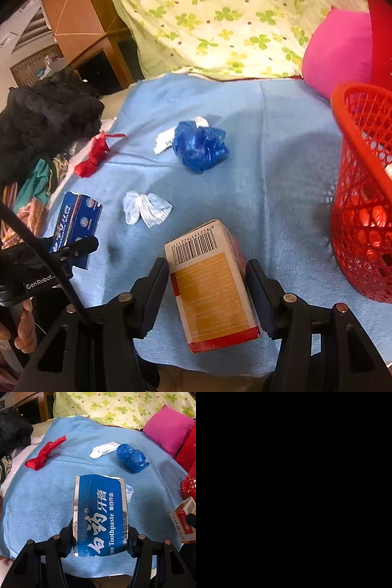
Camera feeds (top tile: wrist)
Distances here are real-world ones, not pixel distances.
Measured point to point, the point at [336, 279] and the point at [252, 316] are thirteen centimetres apart.
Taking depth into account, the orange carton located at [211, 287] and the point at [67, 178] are fifty-eight centimetres apart.
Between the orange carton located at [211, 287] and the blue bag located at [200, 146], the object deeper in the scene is the blue bag.
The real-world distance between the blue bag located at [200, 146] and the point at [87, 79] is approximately one hundred thirteen centimetres.
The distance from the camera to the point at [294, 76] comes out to fifty-eight centimetres.
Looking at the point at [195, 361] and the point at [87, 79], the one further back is the point at [87, 79].
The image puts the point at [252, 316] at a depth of eight centimetres.
